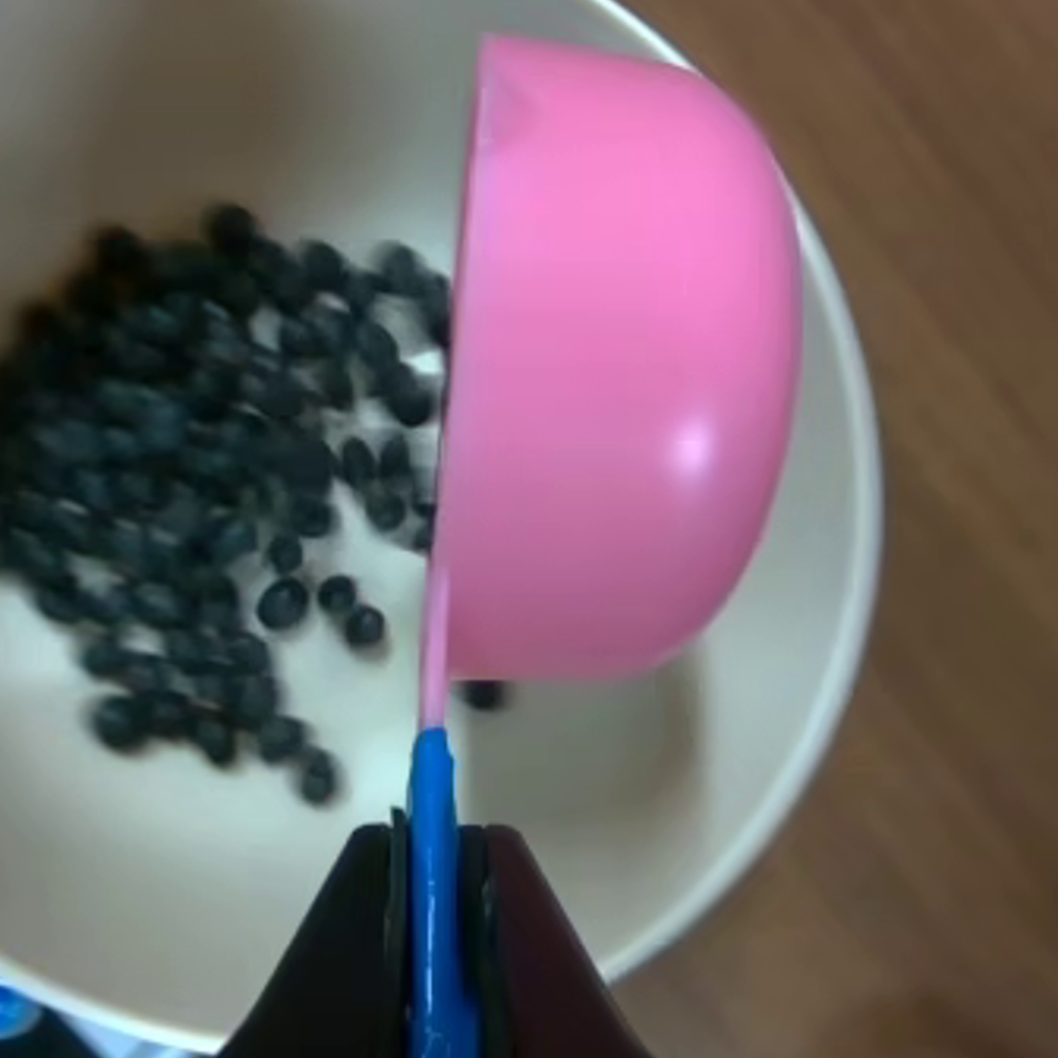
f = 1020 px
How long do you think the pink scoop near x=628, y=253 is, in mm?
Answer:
61 millimeters
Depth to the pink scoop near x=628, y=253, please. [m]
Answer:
0.091 meters
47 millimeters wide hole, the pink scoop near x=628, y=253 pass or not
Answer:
yes
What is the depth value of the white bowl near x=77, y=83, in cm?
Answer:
16.3 centimeters
